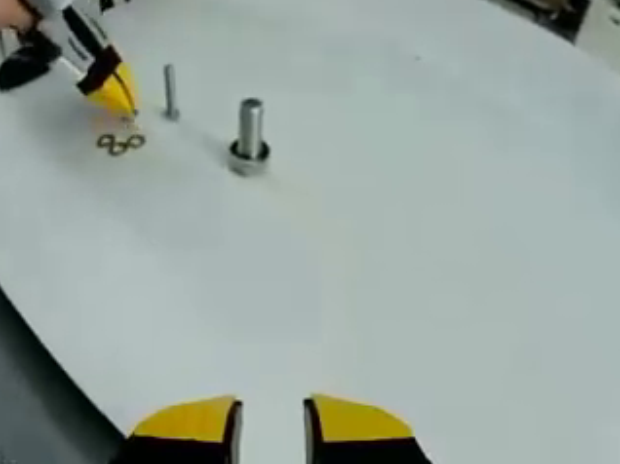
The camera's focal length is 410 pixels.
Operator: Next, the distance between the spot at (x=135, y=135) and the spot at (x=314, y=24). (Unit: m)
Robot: About 0.38 m
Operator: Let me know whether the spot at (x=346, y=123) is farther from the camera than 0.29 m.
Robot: Yes
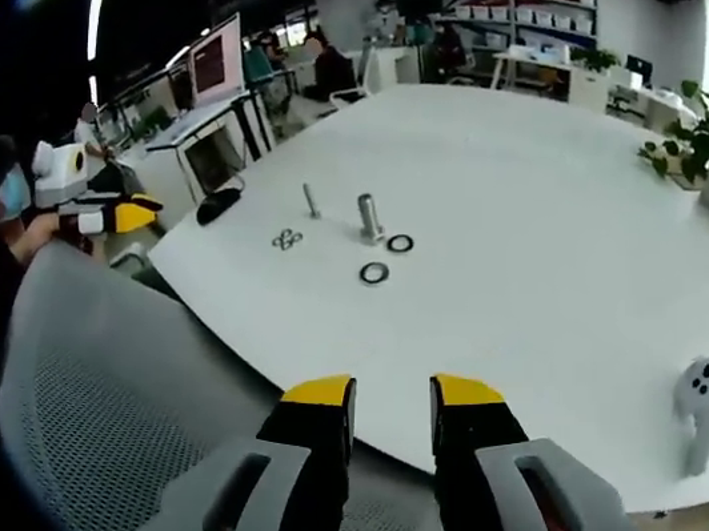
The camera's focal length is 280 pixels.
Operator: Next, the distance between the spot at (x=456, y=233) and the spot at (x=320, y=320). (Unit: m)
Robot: About 0.21 m
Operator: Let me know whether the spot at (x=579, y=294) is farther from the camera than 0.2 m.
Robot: Yes
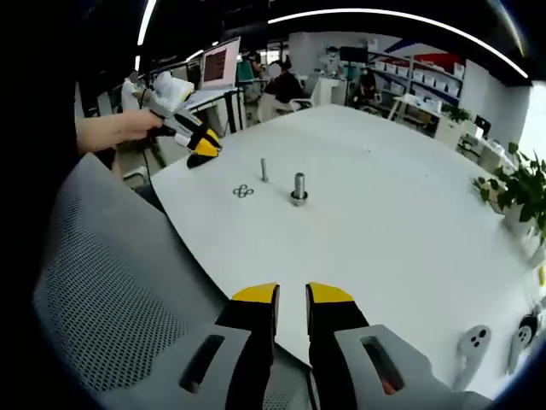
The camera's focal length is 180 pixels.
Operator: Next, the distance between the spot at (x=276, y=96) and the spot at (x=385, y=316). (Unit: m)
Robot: About 2.49 m
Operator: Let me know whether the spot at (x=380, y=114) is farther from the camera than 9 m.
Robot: No
